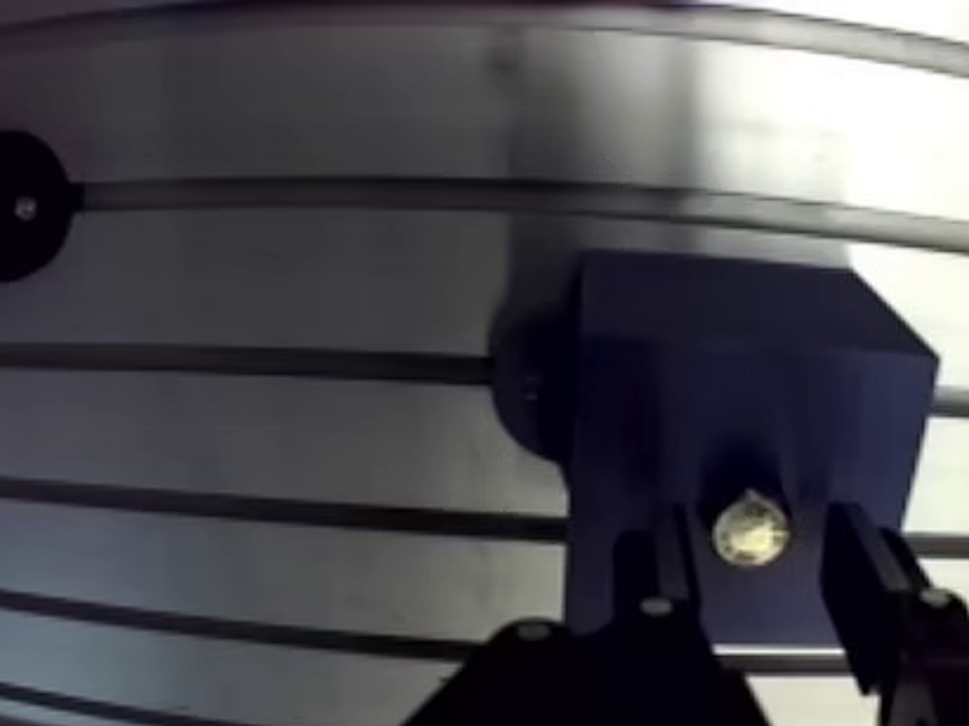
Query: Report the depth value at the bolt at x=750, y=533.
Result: The depth is 0.18 metres.
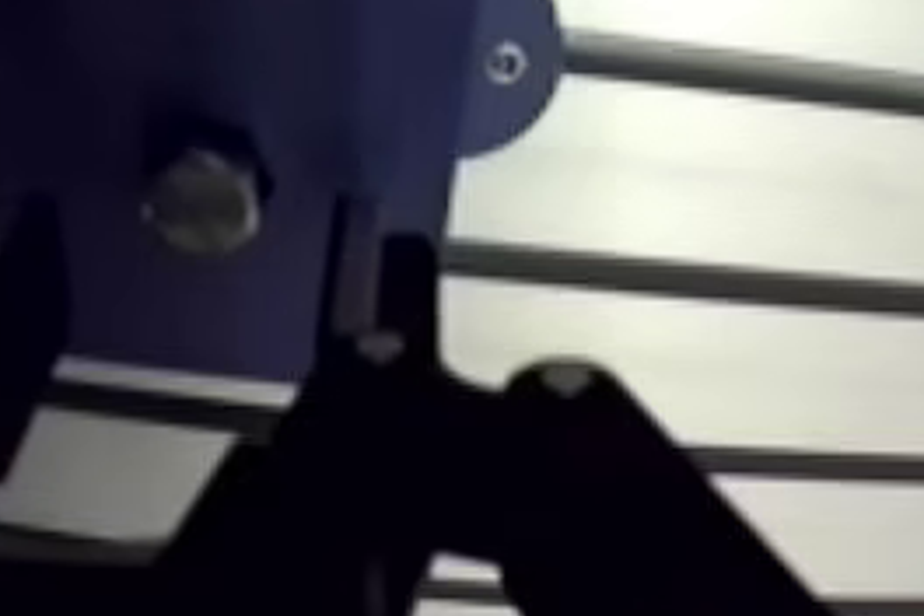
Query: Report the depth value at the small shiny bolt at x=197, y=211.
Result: The depth is 0.19 metres.
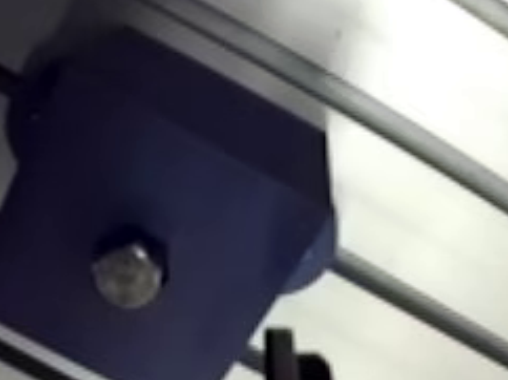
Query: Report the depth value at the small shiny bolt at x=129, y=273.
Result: The depth is 0.20 metres.
